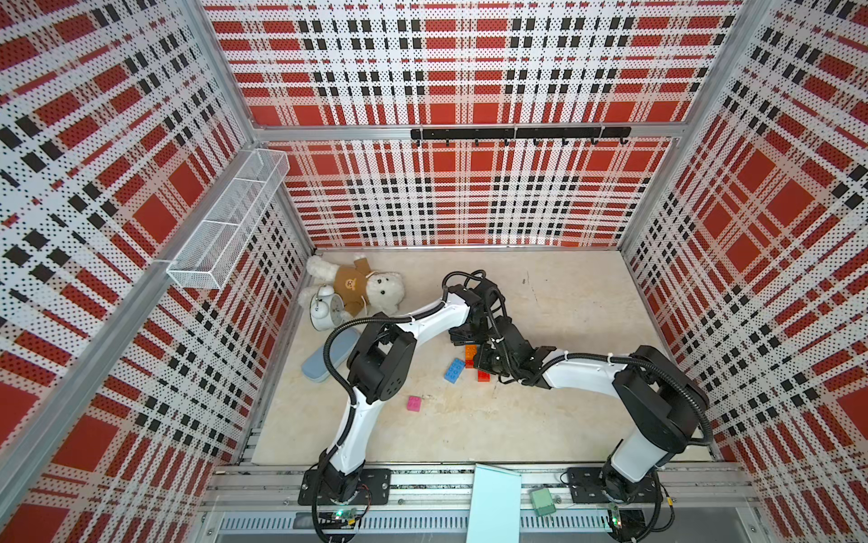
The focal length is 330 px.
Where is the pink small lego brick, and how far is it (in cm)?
(413, 402), 86.2 cm
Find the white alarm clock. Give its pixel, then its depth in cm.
(326, 311), 92.7 cm
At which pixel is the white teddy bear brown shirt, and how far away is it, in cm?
(362, 291), 102.7 cm
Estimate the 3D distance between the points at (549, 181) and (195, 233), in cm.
95.2
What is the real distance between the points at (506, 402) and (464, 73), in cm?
84.4
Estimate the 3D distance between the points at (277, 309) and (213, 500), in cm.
51.1
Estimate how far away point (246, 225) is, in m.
0.716
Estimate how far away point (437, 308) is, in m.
0.633
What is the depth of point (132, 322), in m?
0.550
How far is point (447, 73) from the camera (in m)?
0.818
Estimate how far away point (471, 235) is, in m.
1.271
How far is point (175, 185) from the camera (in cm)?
67.0
